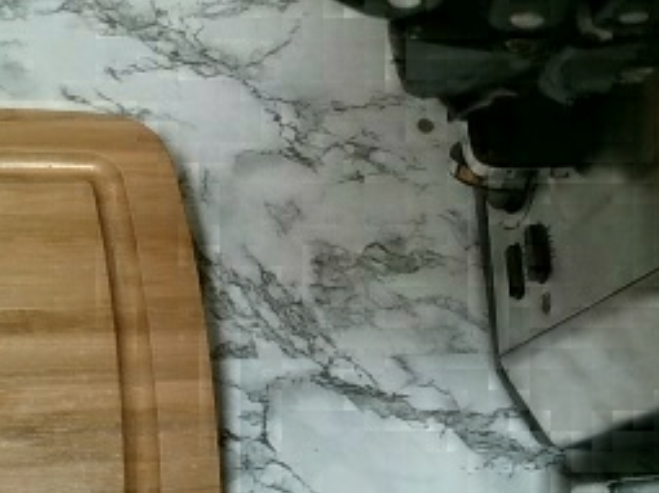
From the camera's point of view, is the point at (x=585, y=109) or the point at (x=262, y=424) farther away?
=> The point at (x=262, y=424).
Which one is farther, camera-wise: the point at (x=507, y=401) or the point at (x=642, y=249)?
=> The point at (x=507, y=401).
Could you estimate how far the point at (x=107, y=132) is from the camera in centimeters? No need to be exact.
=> 25 cm.
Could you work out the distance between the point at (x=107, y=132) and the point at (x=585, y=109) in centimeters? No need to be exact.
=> 15 cm.
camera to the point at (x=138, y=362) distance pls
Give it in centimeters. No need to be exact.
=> 23 cm.
